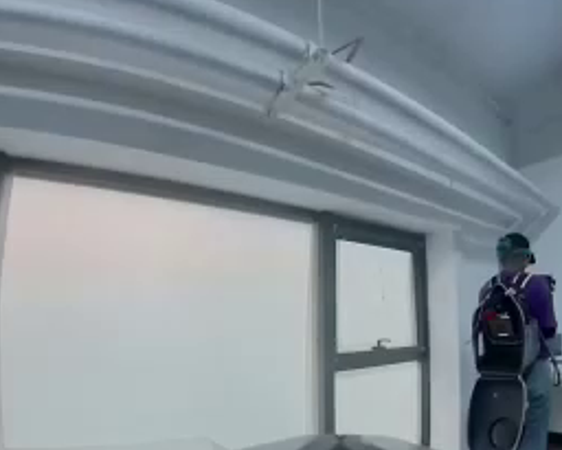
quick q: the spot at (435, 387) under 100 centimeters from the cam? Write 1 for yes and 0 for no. 0
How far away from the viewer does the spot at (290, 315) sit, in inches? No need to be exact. 72
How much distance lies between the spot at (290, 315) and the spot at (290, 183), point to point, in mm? 740
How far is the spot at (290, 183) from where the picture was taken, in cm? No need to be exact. 162
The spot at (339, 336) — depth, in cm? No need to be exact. 190
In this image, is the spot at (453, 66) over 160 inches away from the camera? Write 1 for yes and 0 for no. 0
